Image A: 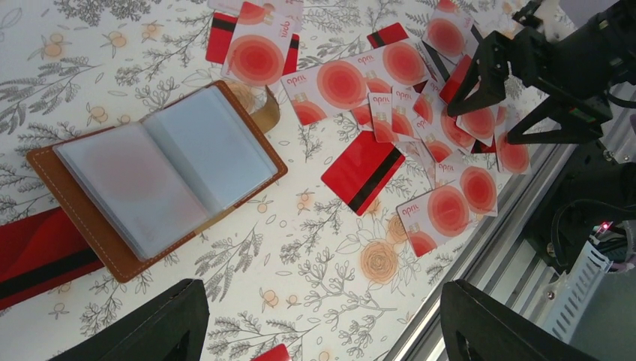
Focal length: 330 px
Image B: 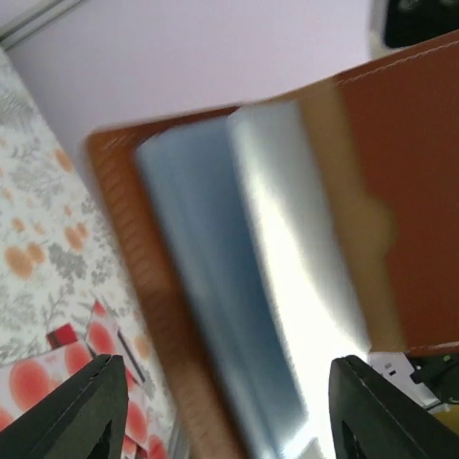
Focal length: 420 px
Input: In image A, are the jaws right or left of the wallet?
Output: right
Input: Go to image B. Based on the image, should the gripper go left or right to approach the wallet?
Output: right
